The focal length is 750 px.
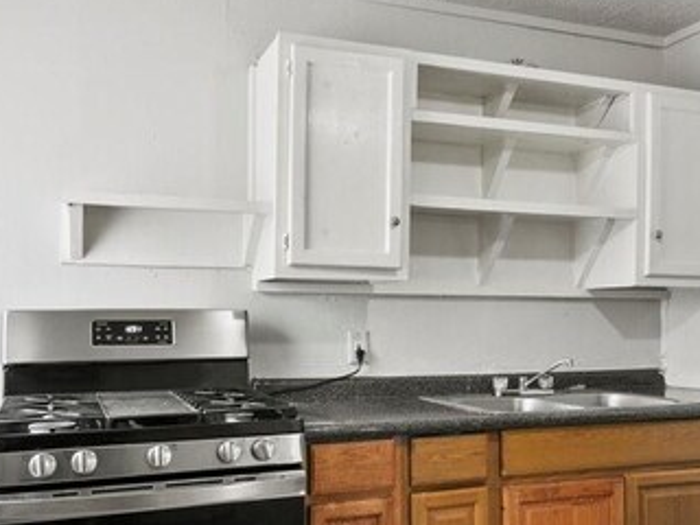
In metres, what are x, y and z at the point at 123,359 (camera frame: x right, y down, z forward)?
(-0.72, 0.31, 2.34)

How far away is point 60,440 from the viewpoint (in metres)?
1.72

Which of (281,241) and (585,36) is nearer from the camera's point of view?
(281,241)

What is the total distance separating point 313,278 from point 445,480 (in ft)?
2.55

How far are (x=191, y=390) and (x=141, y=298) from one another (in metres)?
0.37

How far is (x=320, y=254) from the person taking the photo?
94.9 inches

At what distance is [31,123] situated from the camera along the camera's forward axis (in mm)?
2441

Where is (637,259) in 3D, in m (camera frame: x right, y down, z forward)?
(1.08, -0.01, 2.84)

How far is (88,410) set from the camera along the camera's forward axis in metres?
1.99

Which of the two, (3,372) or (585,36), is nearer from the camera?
(3,372)

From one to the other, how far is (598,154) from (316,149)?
1.25m

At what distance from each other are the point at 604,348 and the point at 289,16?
1.83 m

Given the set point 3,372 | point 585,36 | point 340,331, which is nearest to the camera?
point 3,372

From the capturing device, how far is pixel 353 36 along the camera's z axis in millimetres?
2875

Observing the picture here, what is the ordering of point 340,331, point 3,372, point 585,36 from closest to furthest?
point 3,372
point 340,331
point 585,36

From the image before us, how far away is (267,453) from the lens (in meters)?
1.93

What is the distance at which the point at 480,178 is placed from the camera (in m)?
3.02

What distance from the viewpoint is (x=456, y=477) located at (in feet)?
7.21

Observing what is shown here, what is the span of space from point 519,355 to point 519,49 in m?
1.24

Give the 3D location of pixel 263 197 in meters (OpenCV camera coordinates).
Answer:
(-0.29, -0.21, 2.51)

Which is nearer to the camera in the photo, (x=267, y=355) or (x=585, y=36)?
(x=267, y=355)

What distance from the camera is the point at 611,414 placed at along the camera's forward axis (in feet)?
7.75

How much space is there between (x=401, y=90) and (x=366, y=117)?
0.50ft
